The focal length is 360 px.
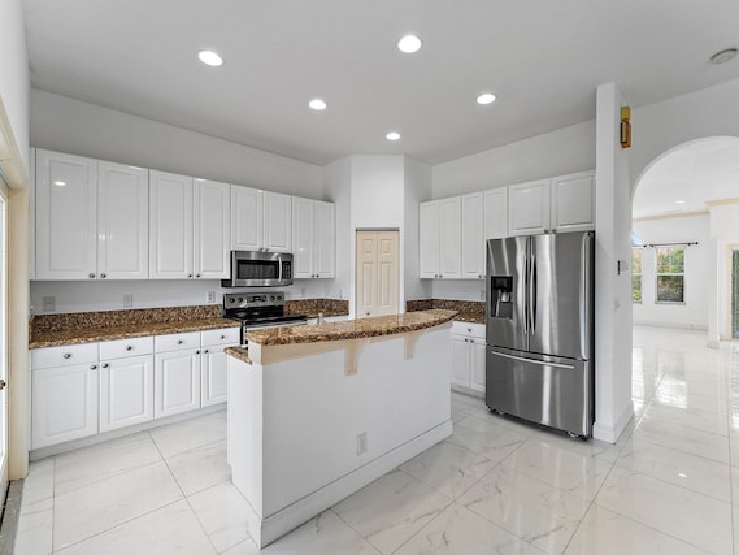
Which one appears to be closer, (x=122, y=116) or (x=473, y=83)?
(x=473, y=83)

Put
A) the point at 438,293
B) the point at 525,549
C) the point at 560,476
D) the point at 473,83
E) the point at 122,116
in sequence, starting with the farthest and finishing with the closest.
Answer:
the point at 438,293, the point at 122,116, the point at 473,83, the point at 560,476, the point at 525,549

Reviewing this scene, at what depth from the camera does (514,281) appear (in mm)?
3464

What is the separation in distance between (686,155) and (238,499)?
6050mm

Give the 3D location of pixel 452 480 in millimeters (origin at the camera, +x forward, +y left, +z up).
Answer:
(2506, -583, -1412)

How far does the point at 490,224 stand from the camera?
4.27 metres

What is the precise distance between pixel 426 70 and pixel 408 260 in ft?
8.04

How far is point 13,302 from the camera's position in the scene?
2.54 m

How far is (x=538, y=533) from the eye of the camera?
199cm

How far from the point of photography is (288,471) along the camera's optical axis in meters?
2.05

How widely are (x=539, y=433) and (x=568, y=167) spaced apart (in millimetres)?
2792

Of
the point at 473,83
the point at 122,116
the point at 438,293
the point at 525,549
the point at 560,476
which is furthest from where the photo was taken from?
the point at 438,293

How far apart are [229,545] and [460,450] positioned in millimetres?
1778

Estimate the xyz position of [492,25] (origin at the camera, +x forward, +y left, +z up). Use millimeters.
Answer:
(2309, -798, 1624)

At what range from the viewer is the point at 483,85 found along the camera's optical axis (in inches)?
120

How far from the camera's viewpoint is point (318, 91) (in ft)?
10.6

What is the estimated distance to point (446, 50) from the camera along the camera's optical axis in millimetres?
2576

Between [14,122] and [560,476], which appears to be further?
[560,476]

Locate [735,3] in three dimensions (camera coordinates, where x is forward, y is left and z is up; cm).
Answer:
(205, -215, 161)

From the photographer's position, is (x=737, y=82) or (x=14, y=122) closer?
(x=14, y=122)

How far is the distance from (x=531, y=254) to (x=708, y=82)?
1931 millimetres

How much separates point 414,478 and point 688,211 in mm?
9432

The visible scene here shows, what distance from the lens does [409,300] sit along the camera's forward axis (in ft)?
15.9
